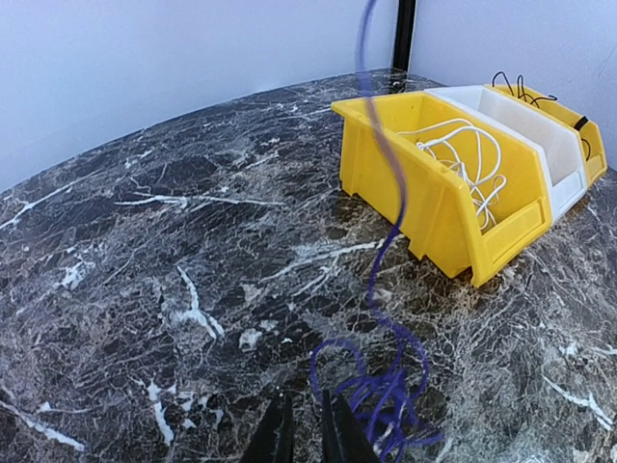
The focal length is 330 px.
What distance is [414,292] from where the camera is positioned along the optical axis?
0.216 m

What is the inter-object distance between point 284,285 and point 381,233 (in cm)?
9.1

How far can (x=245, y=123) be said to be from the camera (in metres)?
0.417

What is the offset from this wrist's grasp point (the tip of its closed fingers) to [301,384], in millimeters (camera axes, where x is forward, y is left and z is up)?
(77, 2, -29)

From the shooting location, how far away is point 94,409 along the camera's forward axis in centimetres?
14.8

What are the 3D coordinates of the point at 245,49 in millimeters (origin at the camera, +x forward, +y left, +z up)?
(491, 92, 306)

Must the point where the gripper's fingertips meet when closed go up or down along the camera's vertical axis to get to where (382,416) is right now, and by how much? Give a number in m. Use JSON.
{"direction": "down", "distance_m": 0.043}

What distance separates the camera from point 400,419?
0.499 feet

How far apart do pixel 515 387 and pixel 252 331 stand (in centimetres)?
16.9

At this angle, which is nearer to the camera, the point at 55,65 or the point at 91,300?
the point at 91,300

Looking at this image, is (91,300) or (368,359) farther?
(91,300)

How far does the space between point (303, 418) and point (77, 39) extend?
49.2 centimetres

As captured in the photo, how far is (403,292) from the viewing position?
216mm

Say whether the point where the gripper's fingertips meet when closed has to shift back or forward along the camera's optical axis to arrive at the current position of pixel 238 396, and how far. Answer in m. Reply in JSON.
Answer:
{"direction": "forward", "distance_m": 0.071}

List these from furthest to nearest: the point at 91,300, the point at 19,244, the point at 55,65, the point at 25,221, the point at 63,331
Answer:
1. the point at 55,65
2. the point at 25,221
3. the point at 19,244
4. the point at 91,300
5. the point at 63,331

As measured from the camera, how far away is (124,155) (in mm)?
365

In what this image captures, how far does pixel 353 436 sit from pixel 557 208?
0.913 feet

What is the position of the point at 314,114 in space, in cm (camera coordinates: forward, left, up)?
(44.1, -2.0, 16.5)

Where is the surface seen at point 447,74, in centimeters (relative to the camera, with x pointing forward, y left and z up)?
(65.4, -34.0, 36.5)

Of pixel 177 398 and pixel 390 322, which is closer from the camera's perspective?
pixel 177 398

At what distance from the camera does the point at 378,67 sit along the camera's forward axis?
0.707m

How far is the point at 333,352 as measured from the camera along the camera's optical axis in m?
0.185

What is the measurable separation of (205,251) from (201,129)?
0.231 metres

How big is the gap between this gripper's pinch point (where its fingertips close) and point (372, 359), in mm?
98

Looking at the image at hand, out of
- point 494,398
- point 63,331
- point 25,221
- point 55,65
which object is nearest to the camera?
point 494,398

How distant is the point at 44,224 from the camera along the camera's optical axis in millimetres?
270
